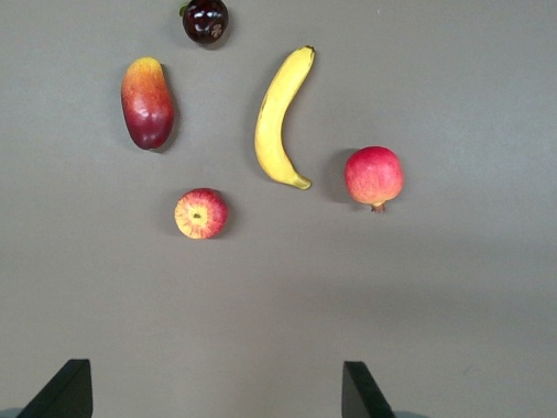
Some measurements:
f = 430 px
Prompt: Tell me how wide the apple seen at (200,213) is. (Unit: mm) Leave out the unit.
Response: 72

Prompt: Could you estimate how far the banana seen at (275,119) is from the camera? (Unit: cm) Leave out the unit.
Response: 57.1

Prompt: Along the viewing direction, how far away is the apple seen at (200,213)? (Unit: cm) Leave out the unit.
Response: 56.7

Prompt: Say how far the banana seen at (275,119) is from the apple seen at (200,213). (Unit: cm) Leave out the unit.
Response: 16.1

